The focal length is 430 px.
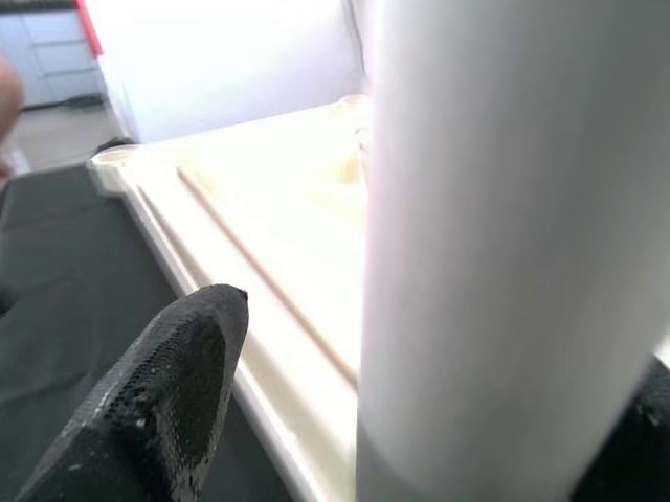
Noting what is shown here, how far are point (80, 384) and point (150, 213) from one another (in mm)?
146

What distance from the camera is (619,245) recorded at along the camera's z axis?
40mm

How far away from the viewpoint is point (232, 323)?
88 millimetres

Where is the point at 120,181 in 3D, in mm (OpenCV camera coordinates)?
(-214, -64, 422)

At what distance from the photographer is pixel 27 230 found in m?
0.396

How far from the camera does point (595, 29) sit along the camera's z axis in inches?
1.27

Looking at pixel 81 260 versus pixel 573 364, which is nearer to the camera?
pixel 573 364

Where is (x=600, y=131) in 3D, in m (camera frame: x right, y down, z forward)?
(0.022, -0.010, 0.036)

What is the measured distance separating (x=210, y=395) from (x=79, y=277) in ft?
1.060

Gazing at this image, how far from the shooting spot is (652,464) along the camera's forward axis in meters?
0.056

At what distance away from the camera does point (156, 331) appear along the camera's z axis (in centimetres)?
7.4

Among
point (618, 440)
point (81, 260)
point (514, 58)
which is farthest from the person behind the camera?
point (81, 260)

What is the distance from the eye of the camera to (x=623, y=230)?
0.129 ft

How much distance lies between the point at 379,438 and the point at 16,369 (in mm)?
290

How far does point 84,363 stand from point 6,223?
230 millimetres

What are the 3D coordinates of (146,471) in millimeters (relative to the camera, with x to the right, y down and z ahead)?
(-26, 31, 58)

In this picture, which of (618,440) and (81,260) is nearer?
(618,440)

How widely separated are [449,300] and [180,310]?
0.055 metres

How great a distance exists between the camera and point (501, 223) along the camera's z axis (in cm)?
4.0

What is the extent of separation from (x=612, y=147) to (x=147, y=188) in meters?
0.398

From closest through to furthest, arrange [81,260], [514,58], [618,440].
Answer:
[514,58], [618,440], [81,260]

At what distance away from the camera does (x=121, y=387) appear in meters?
0.061
